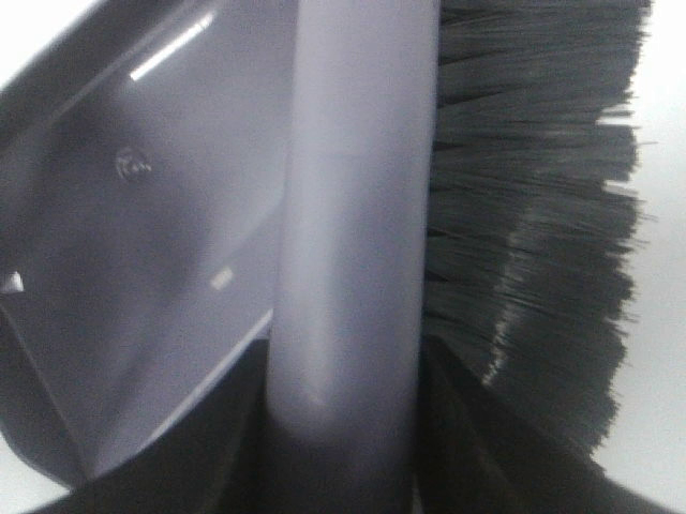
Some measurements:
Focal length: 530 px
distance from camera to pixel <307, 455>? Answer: 4 in
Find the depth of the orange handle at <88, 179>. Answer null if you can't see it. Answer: null
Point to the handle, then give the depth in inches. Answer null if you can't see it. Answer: <347, 268>, 4 in
